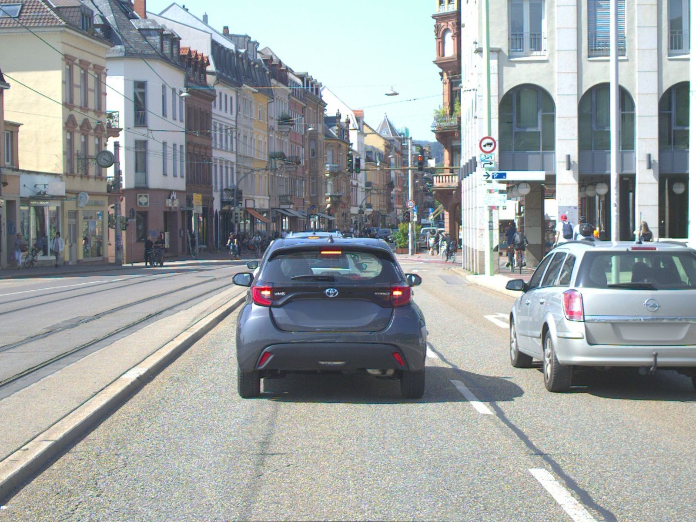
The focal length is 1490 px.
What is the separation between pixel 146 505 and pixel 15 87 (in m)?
60.3

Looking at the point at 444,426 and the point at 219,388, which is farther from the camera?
the point at 219,388

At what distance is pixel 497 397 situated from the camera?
13982 millimetres

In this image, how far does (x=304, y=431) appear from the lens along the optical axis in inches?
451

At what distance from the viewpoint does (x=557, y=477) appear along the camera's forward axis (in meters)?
9.39

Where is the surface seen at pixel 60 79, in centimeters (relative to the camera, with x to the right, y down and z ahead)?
(-1461, -915, 7543)

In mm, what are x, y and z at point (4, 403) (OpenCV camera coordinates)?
(-2926, 1209, 12655)

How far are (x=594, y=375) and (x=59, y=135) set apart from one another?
64.2m

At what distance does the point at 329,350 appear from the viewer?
1319cm

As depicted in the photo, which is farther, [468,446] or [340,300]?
[340,300]

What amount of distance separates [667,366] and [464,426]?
2.37 m

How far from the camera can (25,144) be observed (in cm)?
6888

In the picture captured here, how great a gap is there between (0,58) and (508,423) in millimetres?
56565

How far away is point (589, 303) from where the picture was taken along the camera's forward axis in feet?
44.3

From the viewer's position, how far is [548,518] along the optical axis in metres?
8.10

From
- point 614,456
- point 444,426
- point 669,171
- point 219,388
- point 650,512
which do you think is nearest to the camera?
point 650,512

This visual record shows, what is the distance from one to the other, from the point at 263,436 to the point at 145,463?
1496 millimetres

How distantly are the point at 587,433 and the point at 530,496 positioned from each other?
2.98 m

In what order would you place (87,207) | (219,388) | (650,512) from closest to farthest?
(650,512)
(219,388)
(87,207)

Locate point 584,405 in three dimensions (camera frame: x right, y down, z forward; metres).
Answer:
(2.16, 1.31, 13.66)

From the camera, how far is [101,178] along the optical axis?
7954cm

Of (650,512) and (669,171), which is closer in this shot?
(650,512)

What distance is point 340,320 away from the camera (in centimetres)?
1324
